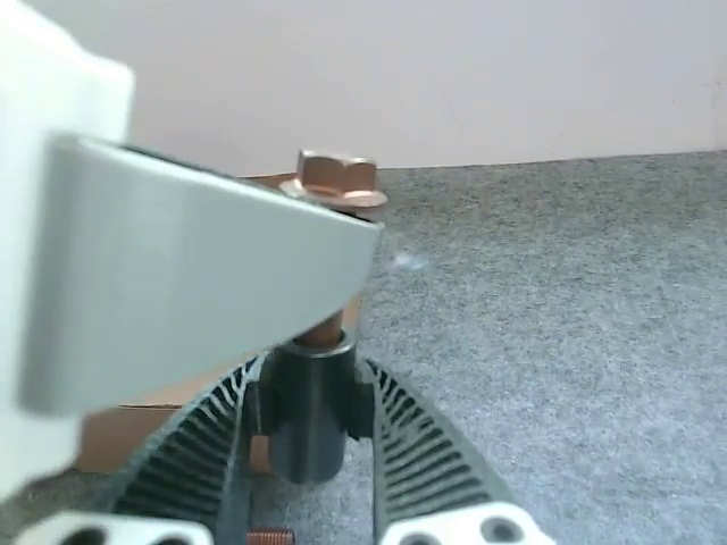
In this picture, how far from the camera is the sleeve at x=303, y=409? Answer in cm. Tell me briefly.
The sleeve at x=303, y=409 lies at roughly 10.7 cm from the camera.

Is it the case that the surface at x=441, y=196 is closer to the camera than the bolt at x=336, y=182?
no

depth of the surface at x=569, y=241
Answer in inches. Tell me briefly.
The camera sees the surface at x=569, y=241 at a depth of 13.8 in.

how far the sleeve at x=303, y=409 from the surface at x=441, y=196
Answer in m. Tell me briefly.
Straight-line distance, the sleeve at x=303, y=409 to the surface at x=441, y=196: 0.323 m.

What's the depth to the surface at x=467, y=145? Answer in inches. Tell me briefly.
The surface at x=467, y=145 appears at a camera distance of 17.0 in.

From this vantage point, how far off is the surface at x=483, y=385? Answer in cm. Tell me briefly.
The surface at x=483, y=385 appears at a camera distance of 27.3 cm.

